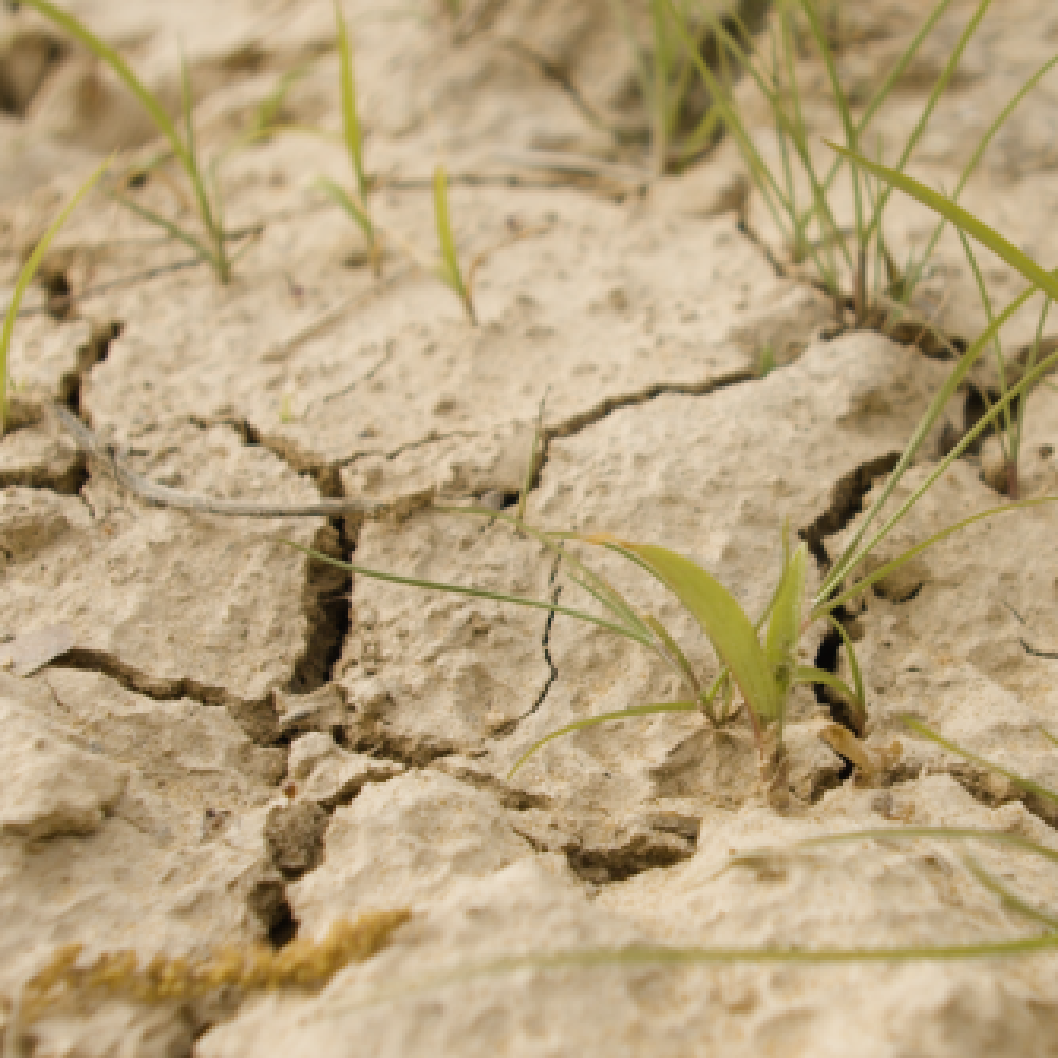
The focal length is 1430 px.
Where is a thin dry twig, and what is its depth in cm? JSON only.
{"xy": [204, 502], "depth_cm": 21.0}
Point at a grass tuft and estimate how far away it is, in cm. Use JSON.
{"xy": [159, 118], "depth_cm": 24.7}
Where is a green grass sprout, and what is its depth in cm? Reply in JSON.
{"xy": [780, 616], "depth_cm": 17.3}
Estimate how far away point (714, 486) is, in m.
0.211
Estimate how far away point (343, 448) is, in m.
0.222
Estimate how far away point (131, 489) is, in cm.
21.4
